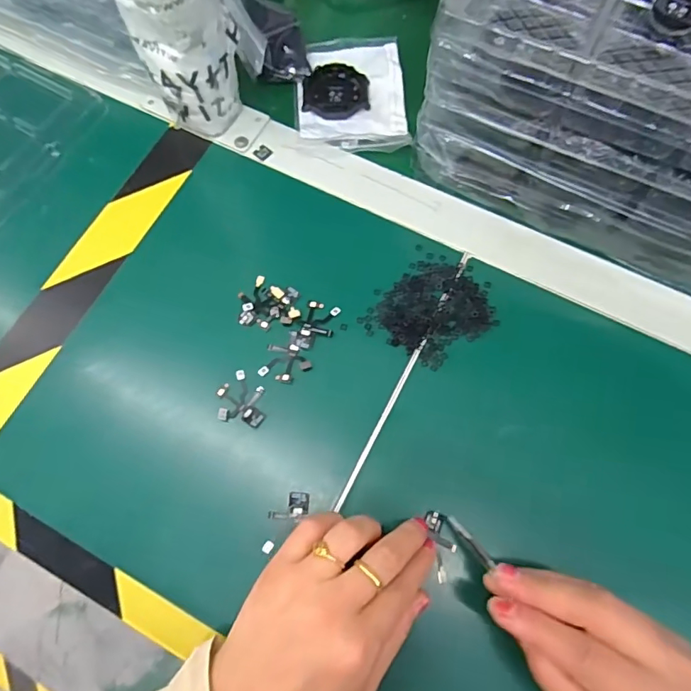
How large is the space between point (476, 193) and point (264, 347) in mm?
190

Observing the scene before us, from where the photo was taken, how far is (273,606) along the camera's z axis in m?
0.240

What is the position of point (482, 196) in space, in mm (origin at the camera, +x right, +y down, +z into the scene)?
(100, -109, 361)

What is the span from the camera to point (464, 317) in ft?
1.090

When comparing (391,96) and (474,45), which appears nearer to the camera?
(474,45)

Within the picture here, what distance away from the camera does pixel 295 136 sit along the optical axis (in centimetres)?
38.7

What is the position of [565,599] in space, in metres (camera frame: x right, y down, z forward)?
(0.100, 0.116, 0.225)

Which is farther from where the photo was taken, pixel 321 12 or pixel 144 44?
pixel 321 12

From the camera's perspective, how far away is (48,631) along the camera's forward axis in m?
0.964

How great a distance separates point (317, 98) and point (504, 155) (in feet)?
0.557

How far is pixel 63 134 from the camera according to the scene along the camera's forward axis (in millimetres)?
386

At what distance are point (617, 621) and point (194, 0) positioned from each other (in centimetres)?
39.0

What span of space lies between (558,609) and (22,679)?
3.723 ft

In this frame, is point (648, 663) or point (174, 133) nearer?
point (648, 663)

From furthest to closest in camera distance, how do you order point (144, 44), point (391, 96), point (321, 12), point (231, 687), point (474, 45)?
point (321, 12) → point (391, 96) → point (144, 44) → point (474, 45) → point (231, 687)

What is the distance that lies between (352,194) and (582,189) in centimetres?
15.6

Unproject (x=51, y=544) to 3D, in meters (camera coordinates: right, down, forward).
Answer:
(-0.173, 0.117, 0.292)

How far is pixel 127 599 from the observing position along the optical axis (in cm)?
27.9

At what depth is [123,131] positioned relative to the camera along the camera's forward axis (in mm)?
397

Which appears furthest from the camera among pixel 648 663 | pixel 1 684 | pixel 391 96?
pixel 1 684

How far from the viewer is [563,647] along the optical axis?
21.4cm

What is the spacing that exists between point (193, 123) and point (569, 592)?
1.268ft

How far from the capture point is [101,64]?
15.16 inches
